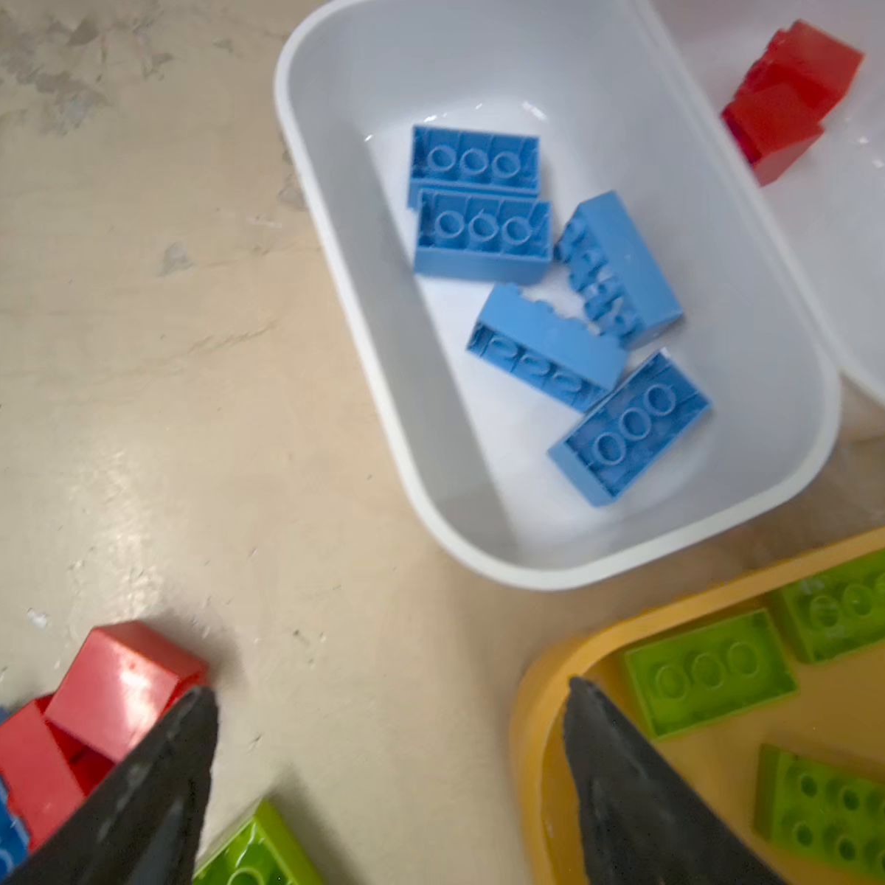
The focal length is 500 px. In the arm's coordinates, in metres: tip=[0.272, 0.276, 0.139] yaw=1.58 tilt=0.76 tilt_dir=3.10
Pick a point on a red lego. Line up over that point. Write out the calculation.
Red lego: at (131, 671)
Going straight down, the gripper lands at: (373, 651)
Gap right in the picture: about -0.088 m
Gap up in the picture: about -0.003 m
Picture right, in the arm's axes = (cos(yaw), sin(yaw)) = (cos(1.58), sin(1.58)) = (-0.009, 1.000)
Picture up, in the arm's axes = (-sin(yaw), cos(yaw)) = (-1.000, -0.009)
Move = gap right * picture right + gap up * picture up = -0.088 * (-0.009, 1.000) + (-0.003) * (-1.000, -0.009) = (0.004, -0.088) m
New position = tip + move = (0.272, 0.276) + (0.004, -0.088) = (0.276, 0.188) m
Distance to move = sqrt(0.004^2 + (-0.088)^2) = 0.088 m
Lined up before moving (within 0.02 m)? 0.088 >= 0.02, so no
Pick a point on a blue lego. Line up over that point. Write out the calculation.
Blue lego: at (633, 425)
Going straight down, the gripper lands at: (373, 651)
Gap right in the picture: about 0.112 m
Gap up in the picture: about 0.087 m
Picture right, in the arm's axes = (cos(yaw), sin(yaw)) = (cos(1.58), sin(1.58)) = (-0.009, 1.000)
Picture up, in the arm's axes = (-sin(yaw), cos(yaw)) = (-1.000, -0.009)
Move = gap right * picture right + gap up * picture up = 0.112 * (-0.009, 1.000) + 0.087 * (-1.000, -0.009) = (-0.088, 0.111) m
New position = tip + move = (0.272, 0.276) + (-0.088, 0.111) = (0.184, 0.387) m
Distance to move = sqrt((-0.088)^2 + 0.111^2) = 0.142 m
Lined up before moving (within 0.02 m)? 0.142 >= 0.02, so no
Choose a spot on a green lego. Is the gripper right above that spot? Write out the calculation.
Green lego: at (824, 813)
Going straight down, the gripper lands at: (373, 651)
Gap right in the picture: about 0.175 m
Gap up in the picture: about -0.056 m
Picture right, in the arm's axes = (cos(yaw), sin(yaw)) = (cos(1.58), sin(1.58)) = (-0.009, 1.000)
Picture up, in the arm's axes = (-sin(yaw), cos(yaw)) = (-1.000, -0.009)
Move = gap right * picture right + gap up * picture up = 0.175 * (-0.009, 1.000) + (-0.056) * (-1.000, -0.009) = (0.054, 0.176) m
New position = tip + move = (0.272, 0.276) + (0.054, 0.176) = (0.326, 0.452) m
Distance to move = sqrt(0.054^2 + 0.176^2) = 0.184 m
Lined up (within 0.02 m)? 0.184 >= 0.02, so no
